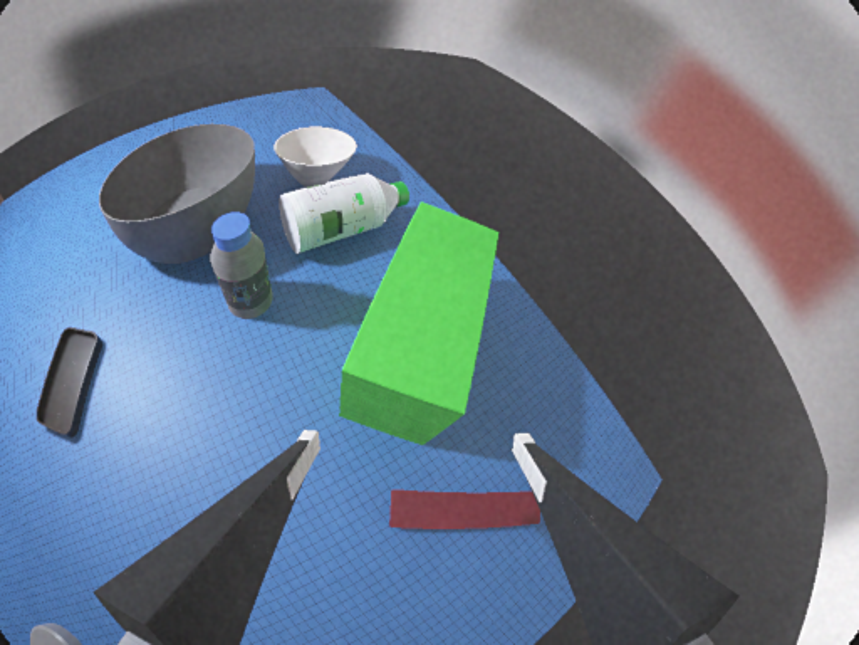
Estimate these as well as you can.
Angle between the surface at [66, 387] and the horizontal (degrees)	0 degrees
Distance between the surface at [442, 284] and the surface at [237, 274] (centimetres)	15.7 cm
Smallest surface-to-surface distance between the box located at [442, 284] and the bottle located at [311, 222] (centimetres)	5.3 cm
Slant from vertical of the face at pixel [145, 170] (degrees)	9 degrees
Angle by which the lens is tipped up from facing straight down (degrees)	35 degrees
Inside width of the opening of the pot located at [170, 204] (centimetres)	17.9 cm
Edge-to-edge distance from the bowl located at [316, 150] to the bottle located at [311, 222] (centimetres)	2.8 cm
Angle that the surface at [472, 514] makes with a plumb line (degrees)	90 degrees
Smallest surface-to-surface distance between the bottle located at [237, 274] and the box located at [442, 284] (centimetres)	10.2 cm
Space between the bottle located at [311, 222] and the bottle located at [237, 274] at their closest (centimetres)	4.1 cm
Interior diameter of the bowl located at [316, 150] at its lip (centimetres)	10.1 cm
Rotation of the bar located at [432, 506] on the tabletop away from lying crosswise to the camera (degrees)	2 degrees
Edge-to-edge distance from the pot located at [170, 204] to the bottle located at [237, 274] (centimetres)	3.6 cm
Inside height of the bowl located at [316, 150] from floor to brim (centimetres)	5.1 cm
